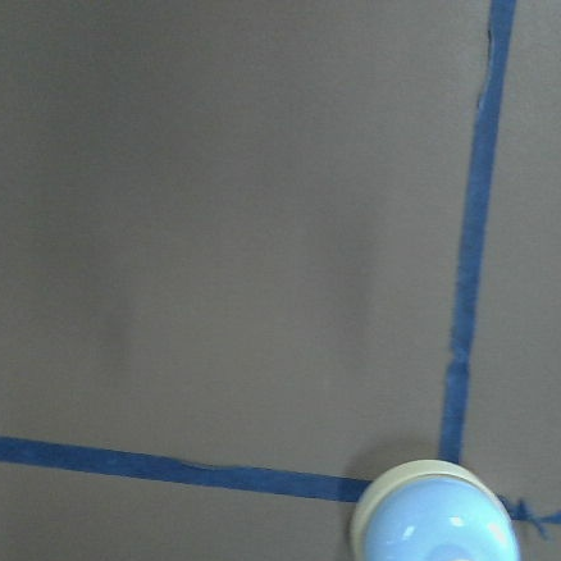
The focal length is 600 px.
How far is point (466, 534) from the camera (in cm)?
21.2
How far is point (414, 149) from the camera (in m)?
0.241
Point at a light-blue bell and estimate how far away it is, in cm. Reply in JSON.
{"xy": [430, 532], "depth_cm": 21.3}
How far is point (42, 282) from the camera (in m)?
0.231
